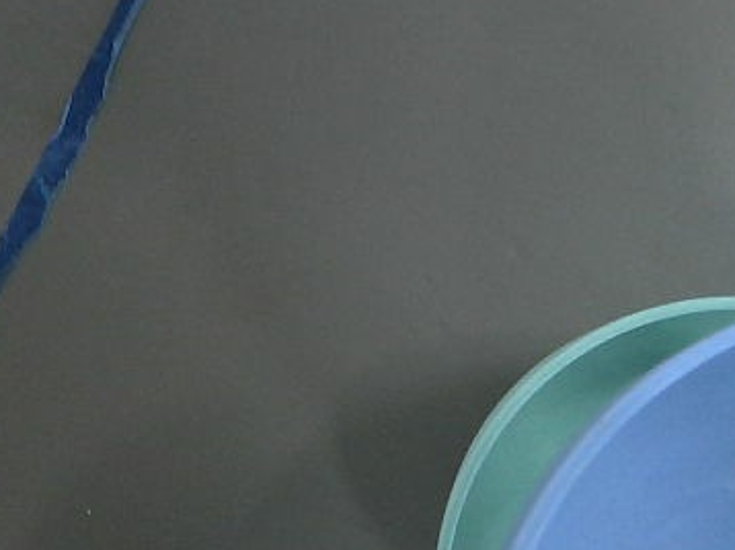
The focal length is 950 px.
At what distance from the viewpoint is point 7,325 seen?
0.295m

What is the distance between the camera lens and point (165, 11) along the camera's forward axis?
293 mm

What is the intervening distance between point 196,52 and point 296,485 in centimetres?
13.8

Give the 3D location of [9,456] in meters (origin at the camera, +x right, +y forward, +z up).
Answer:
(-0.109, 0.297, -0.055)

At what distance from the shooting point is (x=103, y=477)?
29.8 cm

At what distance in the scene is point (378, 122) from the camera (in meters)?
0.297

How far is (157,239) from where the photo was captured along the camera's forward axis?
29.6 centimetres

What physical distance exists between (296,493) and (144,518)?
0.047 meters

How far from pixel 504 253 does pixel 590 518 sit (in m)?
0.120

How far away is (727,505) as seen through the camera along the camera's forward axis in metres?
0.199

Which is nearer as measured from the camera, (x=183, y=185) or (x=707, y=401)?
(x=707, y=401)

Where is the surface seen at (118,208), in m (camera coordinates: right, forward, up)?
(-0.076, 0.295, 0.021)

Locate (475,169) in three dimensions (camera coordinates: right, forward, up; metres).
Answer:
(0.034, 0.299, 0.033)

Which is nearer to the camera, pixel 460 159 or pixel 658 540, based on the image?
pixel 658 540

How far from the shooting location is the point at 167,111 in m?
0.294

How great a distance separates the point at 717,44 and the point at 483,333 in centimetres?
12.0

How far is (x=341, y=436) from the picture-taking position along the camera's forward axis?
302 millimetres

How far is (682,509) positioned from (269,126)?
6.56 inches

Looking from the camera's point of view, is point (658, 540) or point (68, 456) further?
point (68, 456)

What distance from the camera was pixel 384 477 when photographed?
30.3 cm

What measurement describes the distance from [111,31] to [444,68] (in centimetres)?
10.3
